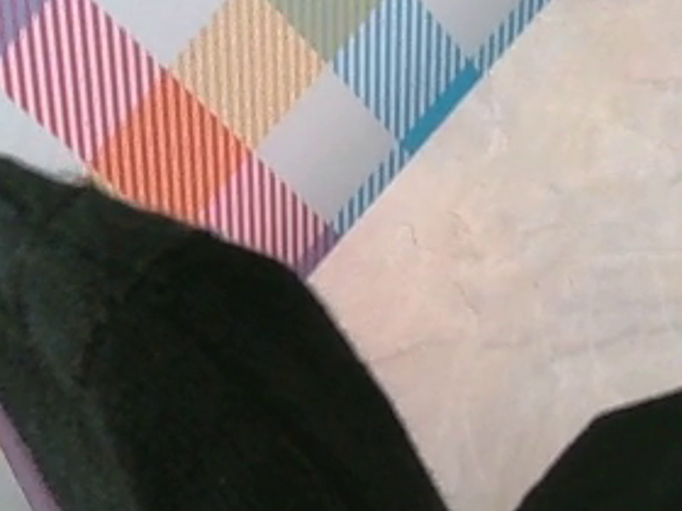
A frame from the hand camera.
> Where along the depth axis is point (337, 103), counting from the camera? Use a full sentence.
Relative to the camera, point (337, 103) sits at a depth of 75.4 cm.
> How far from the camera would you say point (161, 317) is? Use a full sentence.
From where the picture was taken, point (161, 317) is about 6.1 cm away.
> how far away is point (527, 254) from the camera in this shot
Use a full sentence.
From the viewpoint of this photo, point (527, 254) is 53.6 cm away.
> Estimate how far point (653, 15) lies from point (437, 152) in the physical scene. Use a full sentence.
The 3D distance between point (437, 152) and point (653, 15) comes to 16.8 cm.
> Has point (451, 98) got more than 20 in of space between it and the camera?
Yes
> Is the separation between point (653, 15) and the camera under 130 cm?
Yes
